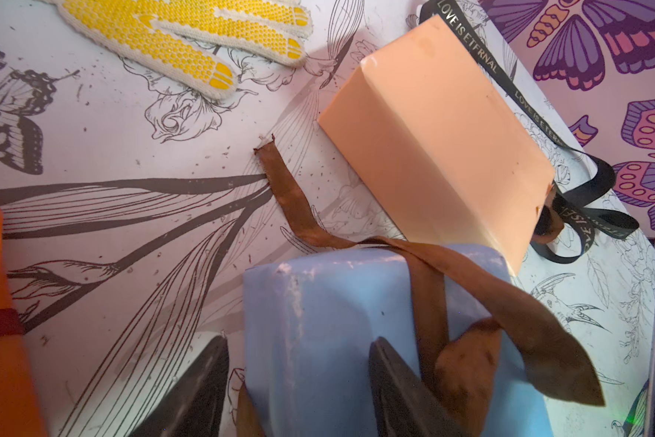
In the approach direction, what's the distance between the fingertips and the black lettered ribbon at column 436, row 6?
34.4 cm
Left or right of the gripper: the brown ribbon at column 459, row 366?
right
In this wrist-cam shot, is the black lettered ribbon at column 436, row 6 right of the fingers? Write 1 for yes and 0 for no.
1
